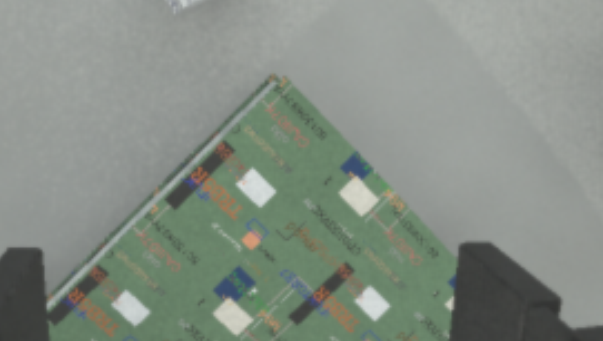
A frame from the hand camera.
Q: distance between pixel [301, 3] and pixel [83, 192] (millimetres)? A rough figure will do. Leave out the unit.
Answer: 91
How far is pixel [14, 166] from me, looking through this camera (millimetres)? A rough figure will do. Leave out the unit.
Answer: 207
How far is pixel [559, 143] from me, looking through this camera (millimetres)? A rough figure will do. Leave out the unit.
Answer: 237
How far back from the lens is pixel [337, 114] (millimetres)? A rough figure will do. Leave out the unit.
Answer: 221
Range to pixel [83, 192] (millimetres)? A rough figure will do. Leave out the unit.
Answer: 212
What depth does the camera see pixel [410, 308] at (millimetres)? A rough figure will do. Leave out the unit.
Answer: 210
